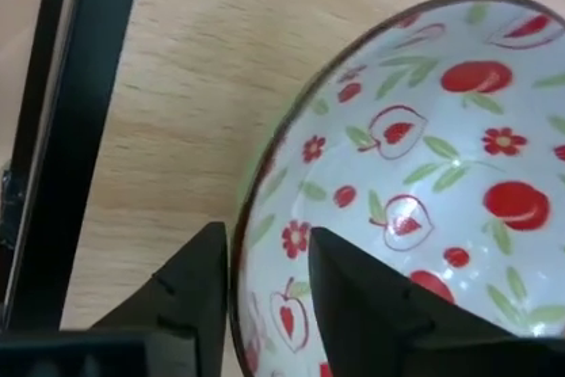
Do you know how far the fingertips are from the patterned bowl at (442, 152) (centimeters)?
The patterned bowl at (442, 152) is 7.9 centimeters away.

